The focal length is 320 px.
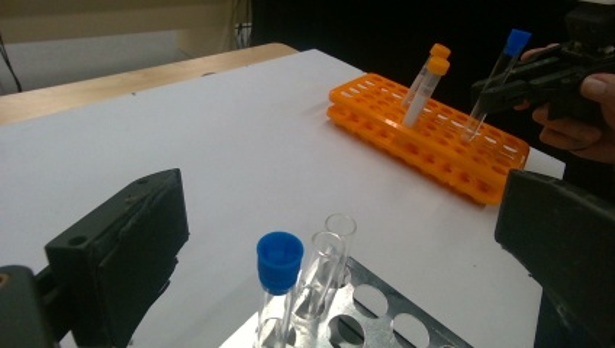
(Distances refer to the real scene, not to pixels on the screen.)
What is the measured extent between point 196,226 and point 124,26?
156.4cm

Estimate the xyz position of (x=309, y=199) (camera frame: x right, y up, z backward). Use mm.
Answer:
(2, -26, -322)

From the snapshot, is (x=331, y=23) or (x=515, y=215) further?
(x=331, y=23)

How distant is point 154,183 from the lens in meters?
0.08

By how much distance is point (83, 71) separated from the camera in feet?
5.64

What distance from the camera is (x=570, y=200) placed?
0.226 feet

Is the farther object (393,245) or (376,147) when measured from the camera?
(376,147)

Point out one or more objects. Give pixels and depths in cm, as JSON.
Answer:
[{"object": "orange rack", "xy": [435, 142], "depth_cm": 36.0}, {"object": "metal rack", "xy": [392, 308], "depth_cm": 16.4}]

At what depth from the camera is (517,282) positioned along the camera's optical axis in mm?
287

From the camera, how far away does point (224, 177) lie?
0.32 m

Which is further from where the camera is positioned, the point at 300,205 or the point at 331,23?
the point at 331,23

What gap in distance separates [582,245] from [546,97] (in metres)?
0.29

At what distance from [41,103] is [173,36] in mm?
2112

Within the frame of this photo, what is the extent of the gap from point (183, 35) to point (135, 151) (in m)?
2.10

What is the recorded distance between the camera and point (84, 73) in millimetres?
1715

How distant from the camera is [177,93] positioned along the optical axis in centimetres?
43.4

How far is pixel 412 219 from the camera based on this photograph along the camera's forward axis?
326 millimetres

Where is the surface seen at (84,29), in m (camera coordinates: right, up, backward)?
(-0.947, 0.615, -1.328)
